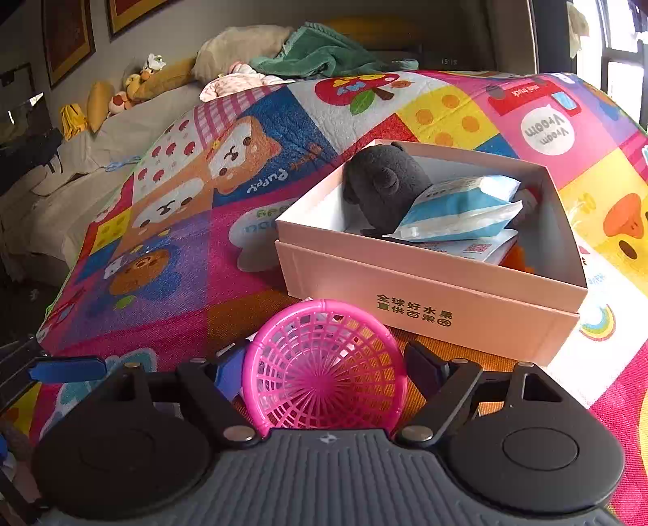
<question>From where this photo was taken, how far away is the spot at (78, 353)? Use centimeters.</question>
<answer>21cm</answer>
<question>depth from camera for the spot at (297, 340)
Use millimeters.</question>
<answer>140mm</answer>
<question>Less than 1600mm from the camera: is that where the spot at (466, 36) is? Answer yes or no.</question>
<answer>yes</answer>
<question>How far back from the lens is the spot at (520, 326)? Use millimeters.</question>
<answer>150mm</answer>
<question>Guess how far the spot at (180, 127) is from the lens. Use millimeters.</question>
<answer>545mm</answer>
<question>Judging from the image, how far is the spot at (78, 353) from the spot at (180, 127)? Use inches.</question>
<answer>21in</answer>
